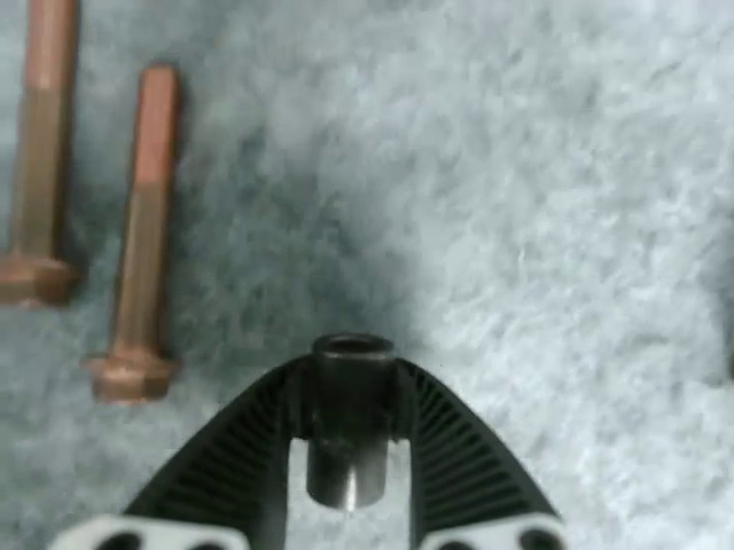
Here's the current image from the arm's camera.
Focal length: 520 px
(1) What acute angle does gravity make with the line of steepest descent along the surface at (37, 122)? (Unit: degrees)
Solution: 86
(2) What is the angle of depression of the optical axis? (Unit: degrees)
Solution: 83
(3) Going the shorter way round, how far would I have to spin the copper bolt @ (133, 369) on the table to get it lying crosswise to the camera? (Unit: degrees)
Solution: 90
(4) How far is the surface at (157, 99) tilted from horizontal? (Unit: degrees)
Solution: 3
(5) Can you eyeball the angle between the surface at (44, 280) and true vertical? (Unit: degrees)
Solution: 44
